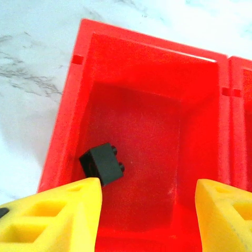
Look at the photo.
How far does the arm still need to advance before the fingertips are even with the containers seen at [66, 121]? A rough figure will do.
Approx. 0.04 m.
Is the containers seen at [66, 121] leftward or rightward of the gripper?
Left, I think.
